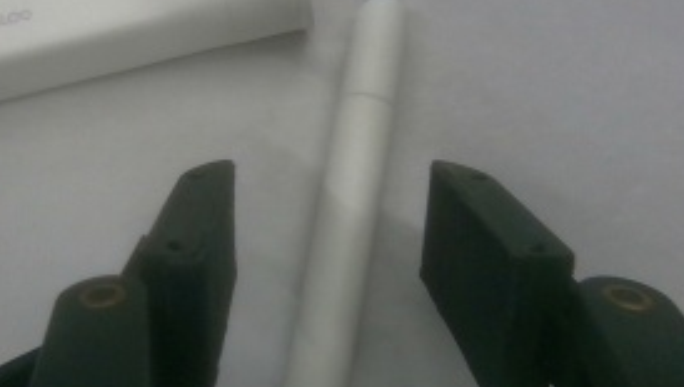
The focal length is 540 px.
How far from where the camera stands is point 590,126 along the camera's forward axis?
0.441 ft

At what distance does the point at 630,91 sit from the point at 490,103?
0.109 ft

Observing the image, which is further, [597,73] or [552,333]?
[597,73]

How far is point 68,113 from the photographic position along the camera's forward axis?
131mm

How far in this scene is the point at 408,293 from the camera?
0.123 m

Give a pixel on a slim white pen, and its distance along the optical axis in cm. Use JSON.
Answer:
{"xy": [353, 203], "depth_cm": 12.1}

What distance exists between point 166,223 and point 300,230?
0.172 feet

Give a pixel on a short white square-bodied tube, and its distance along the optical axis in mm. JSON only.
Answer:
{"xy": [116, 6], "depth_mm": 114}

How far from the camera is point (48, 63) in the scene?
0.118 m

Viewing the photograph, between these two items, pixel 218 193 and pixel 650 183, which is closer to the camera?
pixel 218 193

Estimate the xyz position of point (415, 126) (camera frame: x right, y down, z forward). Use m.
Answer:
(0.017, -0.016, 0.133)

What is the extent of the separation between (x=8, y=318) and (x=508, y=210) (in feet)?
0.362

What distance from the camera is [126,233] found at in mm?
124

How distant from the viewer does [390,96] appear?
12.8 cm

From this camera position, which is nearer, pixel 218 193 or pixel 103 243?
pixel 218 193

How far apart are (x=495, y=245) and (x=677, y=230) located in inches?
2.92

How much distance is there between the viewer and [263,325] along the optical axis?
0.396 ft

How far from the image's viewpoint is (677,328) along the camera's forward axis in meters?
0.066

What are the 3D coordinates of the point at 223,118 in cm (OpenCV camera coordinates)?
(-3.0, -1.9, 13.2)
